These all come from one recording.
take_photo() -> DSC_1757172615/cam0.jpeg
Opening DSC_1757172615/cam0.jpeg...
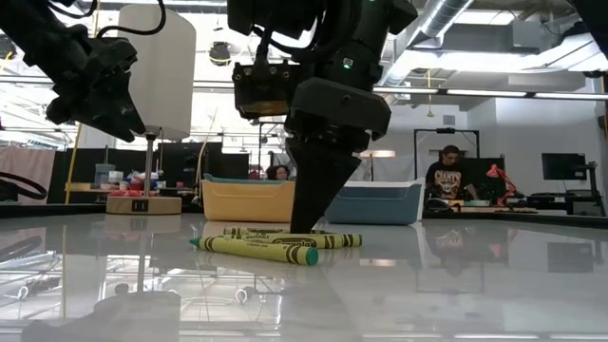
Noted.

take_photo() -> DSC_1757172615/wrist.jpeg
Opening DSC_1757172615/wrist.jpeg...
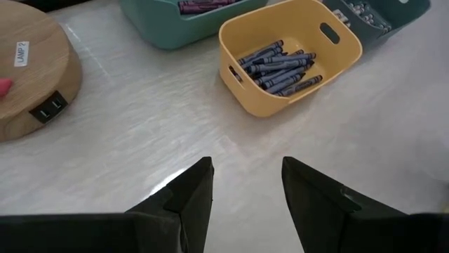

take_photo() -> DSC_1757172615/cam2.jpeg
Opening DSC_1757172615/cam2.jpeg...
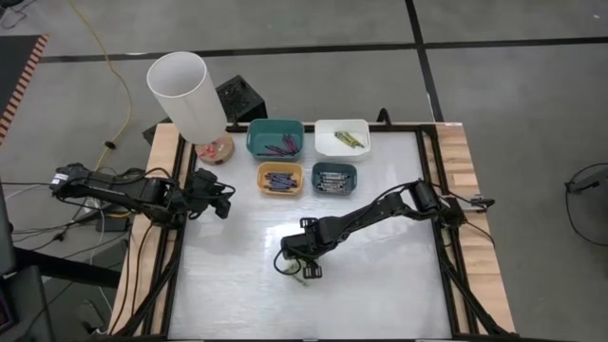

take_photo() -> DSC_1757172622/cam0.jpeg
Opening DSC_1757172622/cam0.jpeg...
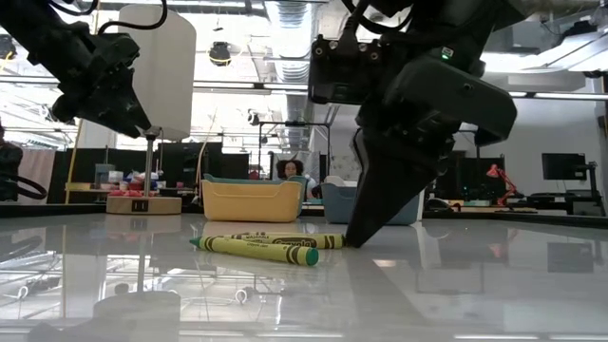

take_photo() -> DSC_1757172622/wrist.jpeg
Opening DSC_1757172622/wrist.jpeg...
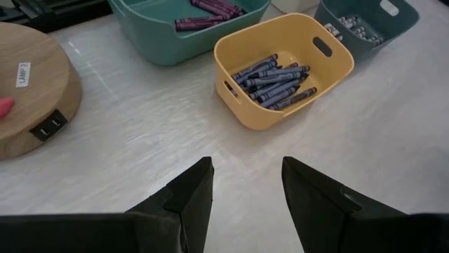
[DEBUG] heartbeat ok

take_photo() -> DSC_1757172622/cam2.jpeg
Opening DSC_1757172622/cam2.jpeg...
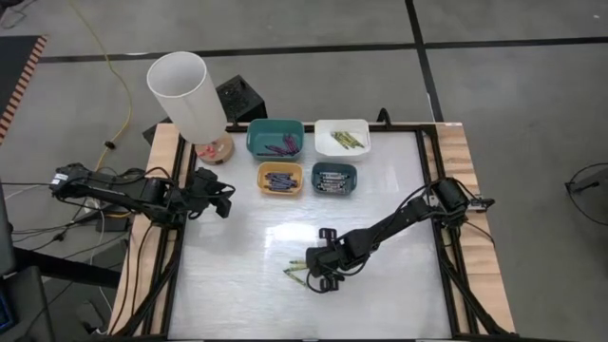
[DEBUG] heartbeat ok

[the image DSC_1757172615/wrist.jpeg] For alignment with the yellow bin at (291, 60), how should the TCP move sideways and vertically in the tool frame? right by 72 millimetres / up by 39 millimetres
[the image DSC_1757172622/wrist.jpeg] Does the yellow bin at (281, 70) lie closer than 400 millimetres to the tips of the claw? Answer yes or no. yes
